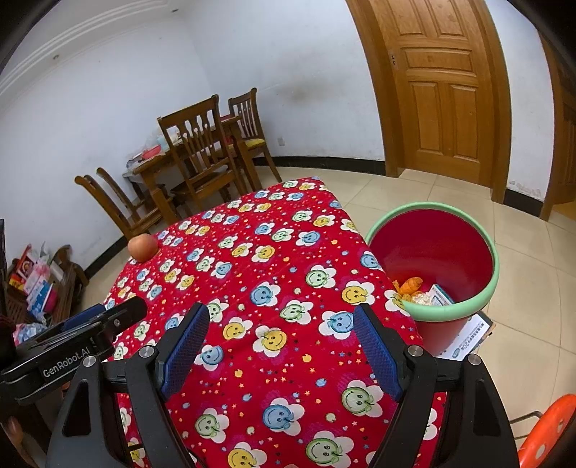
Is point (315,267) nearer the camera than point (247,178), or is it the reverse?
point (315,267)

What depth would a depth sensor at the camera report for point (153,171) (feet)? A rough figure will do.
4 feet.

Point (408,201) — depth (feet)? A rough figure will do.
Roughly 4 feet.

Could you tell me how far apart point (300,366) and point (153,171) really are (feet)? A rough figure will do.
Roughly 4 feet.

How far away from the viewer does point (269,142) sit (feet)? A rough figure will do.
Somewhere near 7 feet.

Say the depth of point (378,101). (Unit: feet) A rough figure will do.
4 feet or so.

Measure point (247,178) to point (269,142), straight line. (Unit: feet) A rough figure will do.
It comes to 3 feet.

